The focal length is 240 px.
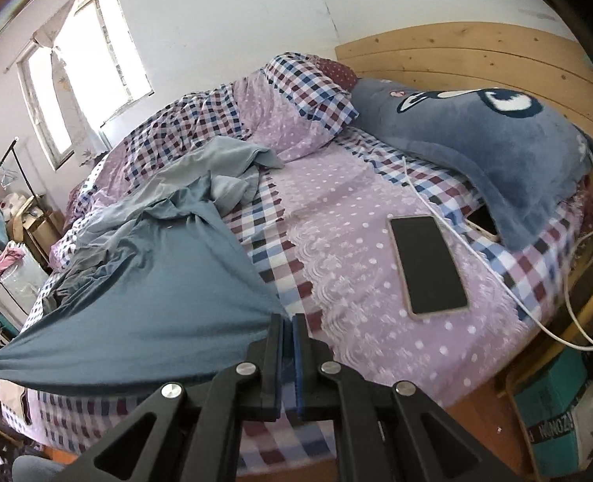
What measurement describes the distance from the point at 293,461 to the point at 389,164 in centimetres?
61.3

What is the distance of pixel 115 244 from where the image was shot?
0.593 m

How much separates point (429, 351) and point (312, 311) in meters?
0.143

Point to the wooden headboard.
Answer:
(468, 52)

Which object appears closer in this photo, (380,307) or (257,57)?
(380,307)

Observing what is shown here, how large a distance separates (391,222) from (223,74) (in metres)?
1.326

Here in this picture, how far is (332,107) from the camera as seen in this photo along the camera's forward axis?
0.692 metres

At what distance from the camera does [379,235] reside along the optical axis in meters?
0.338

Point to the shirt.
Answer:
(146, 300)

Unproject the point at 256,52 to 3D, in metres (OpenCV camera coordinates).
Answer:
(-0.216, -1.097, 1.075)

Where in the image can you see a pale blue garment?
(221,170)

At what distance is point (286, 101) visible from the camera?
0.739m

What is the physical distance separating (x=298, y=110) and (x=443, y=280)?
26.80 inches

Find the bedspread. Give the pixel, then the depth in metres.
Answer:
(354,237), 0.343 metres

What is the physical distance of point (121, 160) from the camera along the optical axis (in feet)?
2.794

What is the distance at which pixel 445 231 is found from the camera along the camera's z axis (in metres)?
0.305

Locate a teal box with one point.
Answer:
(554, 418)

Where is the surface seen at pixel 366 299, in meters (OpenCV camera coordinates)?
(0.082, 0.067, 0.265)

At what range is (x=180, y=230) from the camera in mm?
503

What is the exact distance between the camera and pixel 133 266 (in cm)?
43.9

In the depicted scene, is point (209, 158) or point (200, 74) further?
point (200, 74)

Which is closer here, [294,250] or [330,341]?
[330,341]
